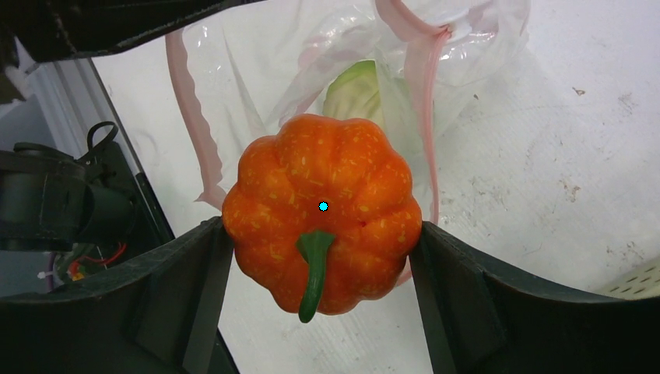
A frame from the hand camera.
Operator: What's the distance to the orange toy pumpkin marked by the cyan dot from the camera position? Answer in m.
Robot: Around 0.120 meters
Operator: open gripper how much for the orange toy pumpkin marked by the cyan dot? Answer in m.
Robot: Around 0.070 meters
